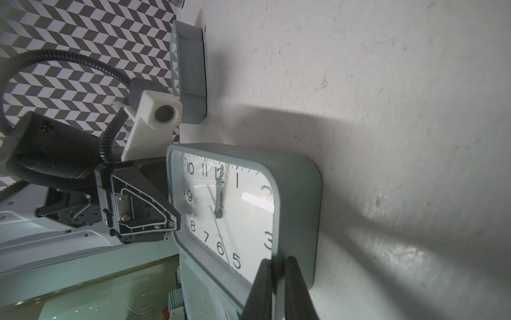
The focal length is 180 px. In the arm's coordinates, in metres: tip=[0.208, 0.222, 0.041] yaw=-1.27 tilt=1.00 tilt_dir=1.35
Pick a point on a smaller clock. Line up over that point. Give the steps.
Smaller clock: at (245, 195)
Spot straight below the gripper: (308, 246)
Gap right in the image ≈ -0.053 m
Gap up in the image ≈ 0.024 m
Image right, in the arm's axes = (cos(yaw), sin(yaw)) = (cos(-1.27), sin(-1.27)) = (0.296, -0.955)
Image up, in the arm's axes = (-sin(yaw), cos(yaw)) = (0.955, 0.296)
Move = gap right × image right + gap up × image up = -0.053 × (0.296, -0.955) + 0.024 × (0.955, 0.296) = (0.007, 0.058) m
Target = tip + move = (0.208, 0.222) + (0.007, 0.058) = (0.215, 0.280) m
Distance to move = √(0.007² + 0.058²) = 0.058 m
Lined up already (within 0.02 m)? 0.058 ≥ 0.02, so no
